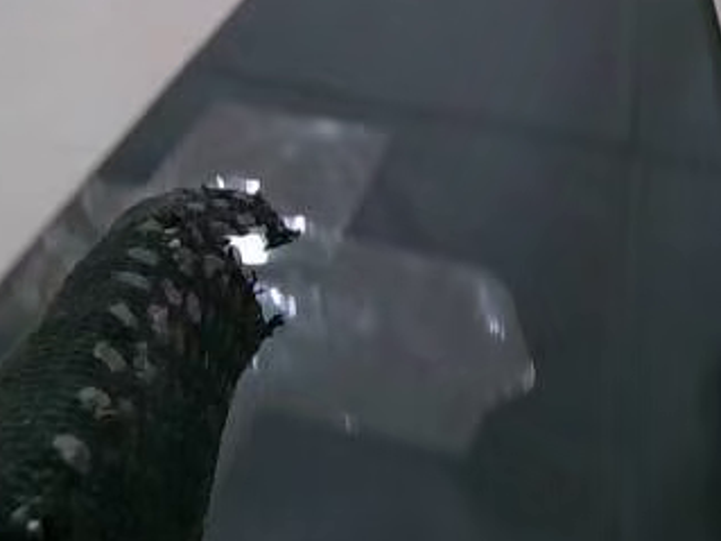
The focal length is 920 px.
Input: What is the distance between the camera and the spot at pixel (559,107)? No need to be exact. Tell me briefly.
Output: Its depth is about 12 inches.
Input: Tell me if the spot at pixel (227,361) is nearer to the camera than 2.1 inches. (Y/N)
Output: N
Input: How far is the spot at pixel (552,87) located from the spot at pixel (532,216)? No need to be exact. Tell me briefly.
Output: They're about 3 inches apart.
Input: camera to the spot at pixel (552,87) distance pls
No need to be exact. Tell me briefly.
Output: Somewhere near 13 inches.
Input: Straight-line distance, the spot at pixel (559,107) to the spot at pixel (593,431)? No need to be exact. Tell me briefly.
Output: ~6 inches
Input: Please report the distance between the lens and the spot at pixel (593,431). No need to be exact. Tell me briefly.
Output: Somewhere near 8 inches.
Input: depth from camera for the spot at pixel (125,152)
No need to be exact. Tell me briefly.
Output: It's roughly 11 inches from the lens.
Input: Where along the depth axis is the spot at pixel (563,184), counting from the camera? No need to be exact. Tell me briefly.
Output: Looks like 11 inches.
